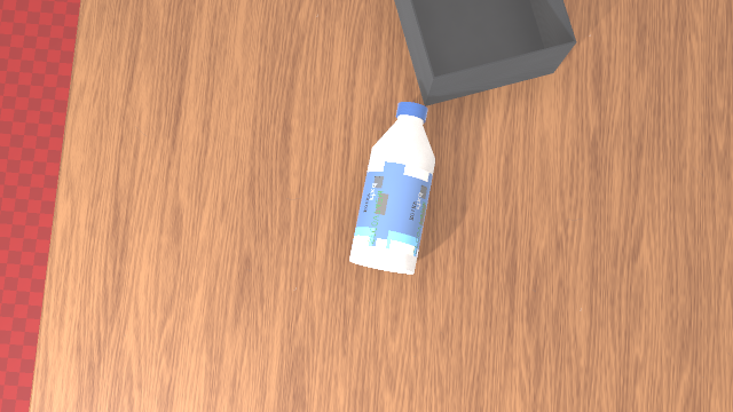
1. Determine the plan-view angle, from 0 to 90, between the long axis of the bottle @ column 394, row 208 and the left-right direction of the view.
79 deg
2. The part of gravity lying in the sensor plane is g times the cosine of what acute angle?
81 deg
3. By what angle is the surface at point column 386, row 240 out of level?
1 deg
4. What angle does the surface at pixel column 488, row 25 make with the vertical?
90 deg
